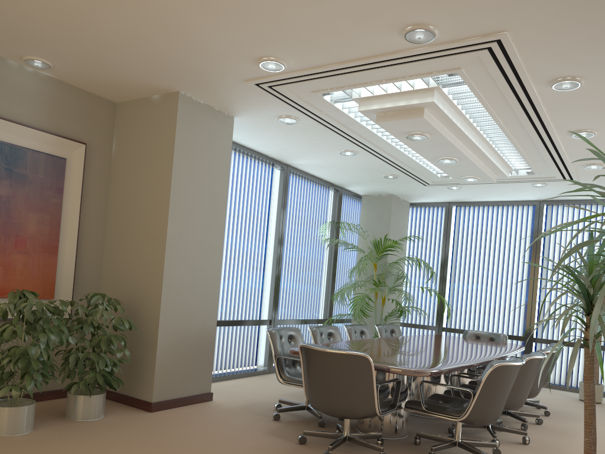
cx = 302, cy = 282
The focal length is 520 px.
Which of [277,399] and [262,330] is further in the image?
[262,330]

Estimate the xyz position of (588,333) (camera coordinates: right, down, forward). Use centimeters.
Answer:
(118, 21, 215)

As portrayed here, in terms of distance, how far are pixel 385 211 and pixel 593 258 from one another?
716cm

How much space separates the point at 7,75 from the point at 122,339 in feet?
8.19

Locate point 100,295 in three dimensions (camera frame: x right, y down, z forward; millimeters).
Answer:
(-1801, 114, 4638)

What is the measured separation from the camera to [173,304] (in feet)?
16.5

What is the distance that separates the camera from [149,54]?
13.7 feet

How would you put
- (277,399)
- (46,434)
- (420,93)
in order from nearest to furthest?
(46,434) < (420,93) < (277,399)

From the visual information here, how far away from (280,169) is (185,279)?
299 cm

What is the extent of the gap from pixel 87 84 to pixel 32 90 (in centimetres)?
50

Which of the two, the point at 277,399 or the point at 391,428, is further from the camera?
the point at 277,399

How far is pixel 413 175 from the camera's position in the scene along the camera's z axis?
753 centimetres

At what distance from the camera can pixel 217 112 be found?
5365 millimetres

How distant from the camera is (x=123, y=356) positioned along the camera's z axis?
517 cm

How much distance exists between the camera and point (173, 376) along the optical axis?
5.10m

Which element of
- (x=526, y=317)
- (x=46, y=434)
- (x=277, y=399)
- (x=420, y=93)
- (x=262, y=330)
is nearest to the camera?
(x=46, y=434)

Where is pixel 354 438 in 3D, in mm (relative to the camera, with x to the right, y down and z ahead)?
(420, 1251, 4184)

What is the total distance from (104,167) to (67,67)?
1.06 metres

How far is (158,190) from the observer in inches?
198

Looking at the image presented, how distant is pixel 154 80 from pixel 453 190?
529cm

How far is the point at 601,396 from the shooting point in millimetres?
7352

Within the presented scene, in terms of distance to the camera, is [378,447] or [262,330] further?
[262,330]

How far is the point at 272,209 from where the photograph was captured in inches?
298
